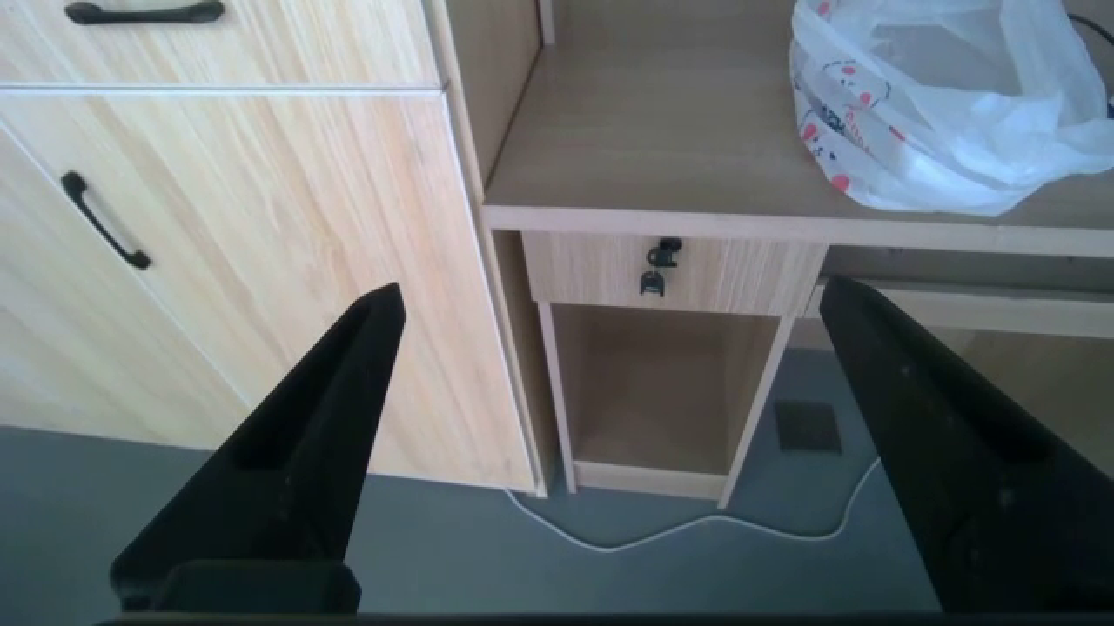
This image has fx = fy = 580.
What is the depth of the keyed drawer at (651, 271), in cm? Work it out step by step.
Actual size: about 28.1 cm
Edges: (528, 265), (815, 280)
Size in pixels = sqrt((815 - 528)^2 + (280 - 265)^2) = 287 px
Depth = focal length * actual size / size in pixels = 580 * 28.1 / 287 = 56.8 cm
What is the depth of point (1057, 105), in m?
0.373
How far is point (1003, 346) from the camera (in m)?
0.984
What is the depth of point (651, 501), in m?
1.024
